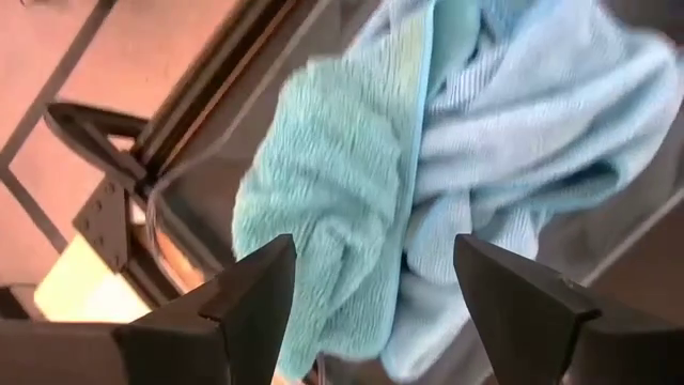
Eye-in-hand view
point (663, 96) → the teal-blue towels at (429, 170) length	10 cm.
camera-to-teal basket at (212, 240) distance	No teal basket in view.
